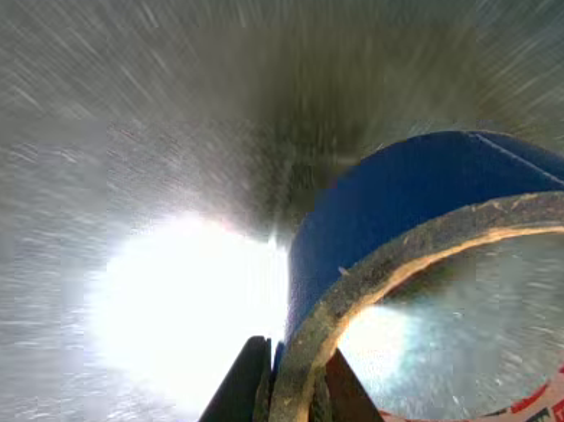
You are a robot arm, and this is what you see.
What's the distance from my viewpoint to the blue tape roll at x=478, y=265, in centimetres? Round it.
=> around 17 centimetres
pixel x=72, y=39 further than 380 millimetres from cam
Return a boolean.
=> false
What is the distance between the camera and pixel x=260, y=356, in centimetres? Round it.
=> around 9 centimetres
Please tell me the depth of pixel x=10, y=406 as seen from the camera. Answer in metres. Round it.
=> around 0.19 metres
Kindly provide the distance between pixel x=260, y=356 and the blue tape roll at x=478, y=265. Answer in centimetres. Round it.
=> around 11 centimetres
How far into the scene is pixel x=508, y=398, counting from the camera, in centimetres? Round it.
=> around 18 centimetres
